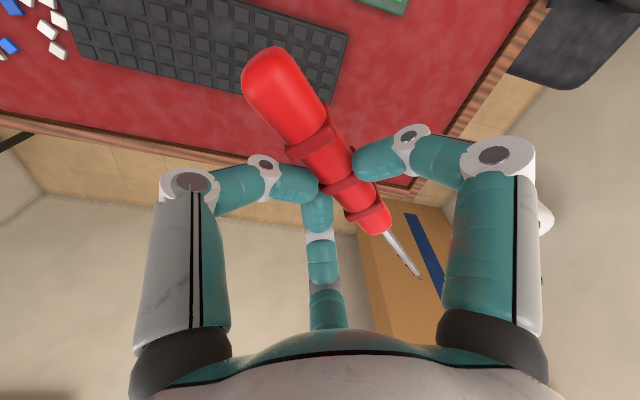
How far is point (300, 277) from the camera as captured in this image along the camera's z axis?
179.5 cm

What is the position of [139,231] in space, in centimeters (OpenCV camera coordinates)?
(-138.9, 24.2, 173.9)

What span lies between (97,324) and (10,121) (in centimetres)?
118.9

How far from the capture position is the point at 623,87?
103.8cm

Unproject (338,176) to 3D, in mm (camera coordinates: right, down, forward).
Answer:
(9, -12, 111)

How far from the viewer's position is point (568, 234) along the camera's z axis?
45.15 inches

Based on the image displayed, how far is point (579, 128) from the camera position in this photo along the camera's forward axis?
1171 millimetres

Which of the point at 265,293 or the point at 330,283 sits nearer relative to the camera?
the point at 330,283

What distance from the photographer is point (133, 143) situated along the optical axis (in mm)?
704

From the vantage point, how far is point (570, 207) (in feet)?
3.793

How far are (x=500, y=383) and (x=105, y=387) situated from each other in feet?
5.830

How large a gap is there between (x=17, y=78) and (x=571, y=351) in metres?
2.282

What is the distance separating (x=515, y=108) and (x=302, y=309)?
6.410ft

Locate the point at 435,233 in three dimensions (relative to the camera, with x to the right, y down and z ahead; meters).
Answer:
(0.905, 0.262, 1.770)

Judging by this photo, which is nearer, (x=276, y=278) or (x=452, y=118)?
(x=452, y=118)

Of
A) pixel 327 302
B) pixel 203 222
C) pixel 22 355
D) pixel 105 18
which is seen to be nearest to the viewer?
pixel 203 222

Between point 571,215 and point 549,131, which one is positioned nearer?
point 571,215

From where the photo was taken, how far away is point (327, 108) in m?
0.099

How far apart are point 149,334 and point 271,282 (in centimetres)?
179.6

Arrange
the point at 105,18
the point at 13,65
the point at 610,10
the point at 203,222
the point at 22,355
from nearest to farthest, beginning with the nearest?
1. the point at 203,222
2. the point at 105,18
3. the point at 13,65
4. the point at 610,10
5. the point at 22,355

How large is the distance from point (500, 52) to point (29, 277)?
2492 mm

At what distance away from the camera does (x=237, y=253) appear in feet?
5.936

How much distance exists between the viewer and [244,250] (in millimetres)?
1844
